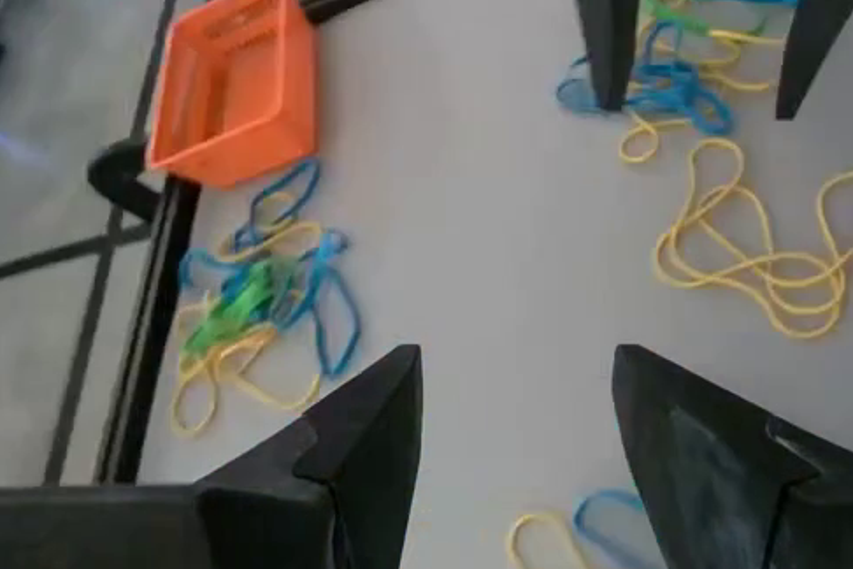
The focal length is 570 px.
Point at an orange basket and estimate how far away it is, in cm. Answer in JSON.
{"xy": [236, 111], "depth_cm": 45.9}
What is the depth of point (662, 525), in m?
0.086
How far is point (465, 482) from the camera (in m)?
0.279
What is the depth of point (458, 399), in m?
0.297
